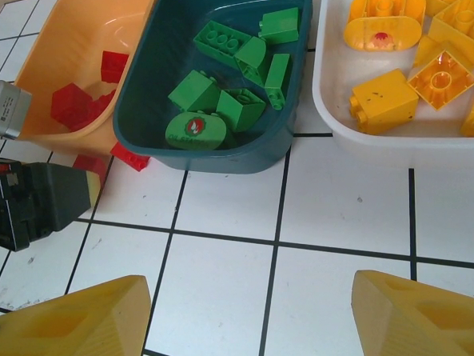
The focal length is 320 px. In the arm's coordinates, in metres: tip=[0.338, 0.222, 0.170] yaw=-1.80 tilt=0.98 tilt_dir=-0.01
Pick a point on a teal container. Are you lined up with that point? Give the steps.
Teal container: at (236, 2)
Where the gripper would land, going straight down: (318, 318)
Offset right in the picture ≈ -0.051 m
Offset up in the picture ≈ 0.340 m
Picture right, in the arm's axes = (cos(yaw), sin(yaw)) = (cos(-1.80), sin(-1.80)) = (-0.227, -0.974)
Picture up, in the arm's axes = (-sin(yaw), cos(yaw)) = (0.974, -0.227)
Move = offset right × picture right + offset up × picture up = -0.051 × (-0.227, -0.974) + 0.340 × (0.974, -0.227) = (0.343, -0.028) m
New position = tip + move = (0.338, 0.222) + (0.343, -0.028) = (0.681, 0.194) m
Length of the move = √(0.343² + (-0.028)²) = 0.344 m
Lined up (within 0.02 m)? 0.344 ≥ 0.02, so no
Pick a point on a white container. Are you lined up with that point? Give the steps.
White container: at (429, 142)
Where the gripper would land, going straight down: (318, 318)
Offset right in the picture ≈ 0.084 m
Offset up in the picture ≈ 0.087 m
Picture right, in the arm's axes = (cos(yaw), sin(yaw)) = (cos(-1.80), sin(-1.80)) = (-0.227, -0.974)
Picture up, in the arm's axes = (-sin(yaw), cos(yaw)) = (0.974, -0.227)
Move = offset right × picture right + offset up × picture up = 0.084 × (-0.227, -0.974) + 0.087 × (0.974, -0.227) = (0.066, -0.102) m
New position = tip + move = (0.338, 0.222) + (0.066, -0.102) = (0.404, 0.120) m
Length of the move = √(0.066² + (-0.102)²) = 0.121 m
Lined up (within 0.02 m)? 0.121 ≥ 0.02, so no
